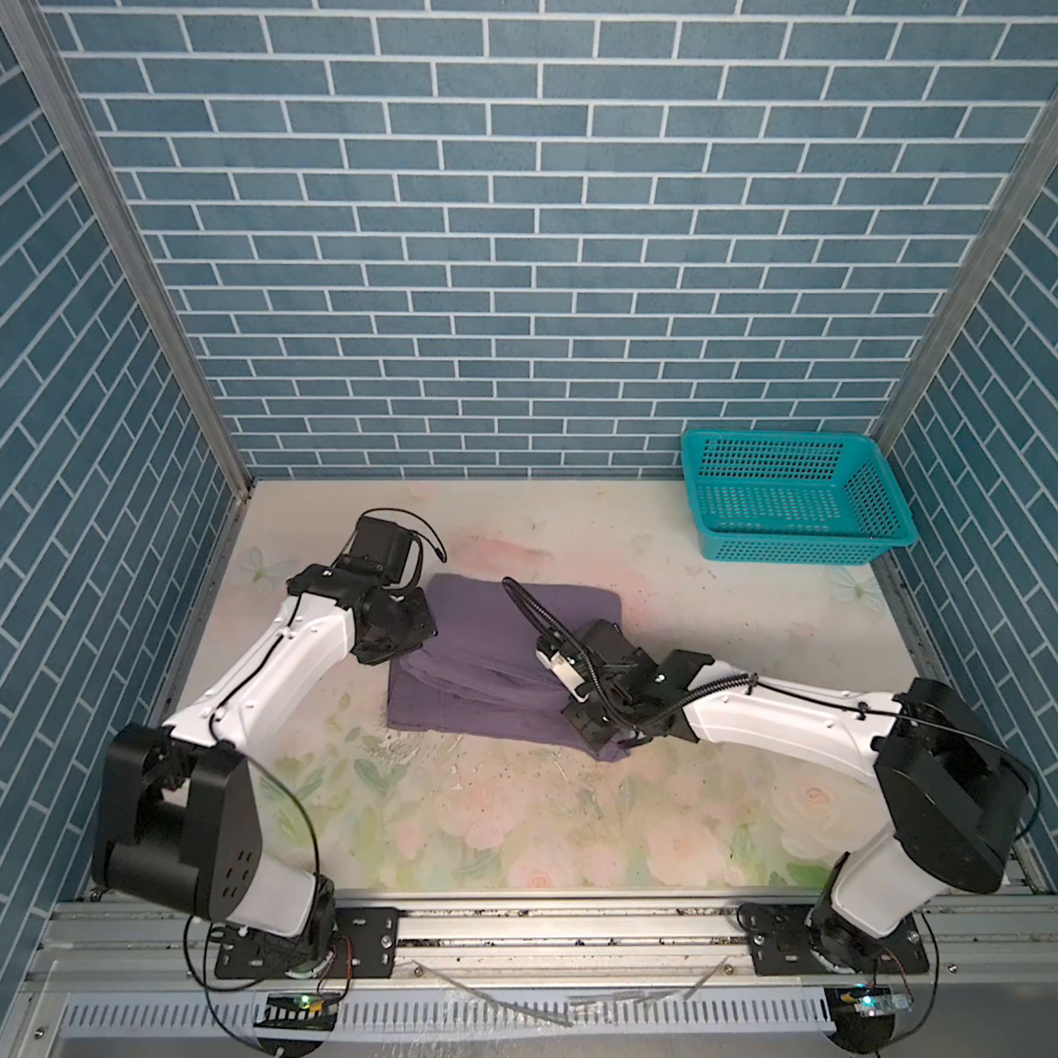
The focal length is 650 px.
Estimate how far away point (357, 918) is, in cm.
76.5
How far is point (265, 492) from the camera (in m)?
1.233
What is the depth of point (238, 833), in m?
0.446
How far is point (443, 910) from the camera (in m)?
0.786
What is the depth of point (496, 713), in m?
0.910
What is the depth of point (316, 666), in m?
0.559
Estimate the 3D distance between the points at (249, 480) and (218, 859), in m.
0.960
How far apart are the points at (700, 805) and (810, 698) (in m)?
0.395
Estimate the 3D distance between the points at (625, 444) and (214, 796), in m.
0.940
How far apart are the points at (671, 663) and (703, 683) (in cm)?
6.3
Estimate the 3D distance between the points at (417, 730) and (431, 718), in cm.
2.8
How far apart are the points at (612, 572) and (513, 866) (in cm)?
49.1
